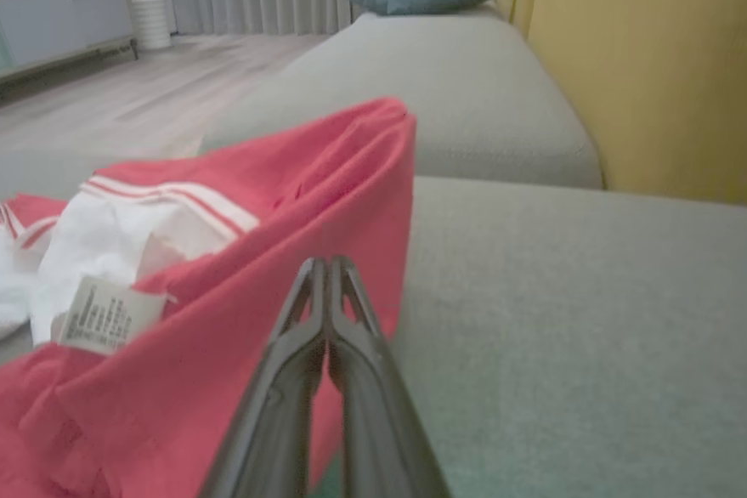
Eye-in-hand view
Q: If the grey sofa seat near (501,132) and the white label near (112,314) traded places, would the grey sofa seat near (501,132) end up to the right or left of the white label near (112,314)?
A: Left
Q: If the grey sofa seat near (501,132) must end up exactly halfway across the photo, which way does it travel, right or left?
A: Left
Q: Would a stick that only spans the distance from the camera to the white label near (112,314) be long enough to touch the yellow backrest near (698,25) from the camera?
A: No
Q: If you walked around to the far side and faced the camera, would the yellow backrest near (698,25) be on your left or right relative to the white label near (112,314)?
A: Left
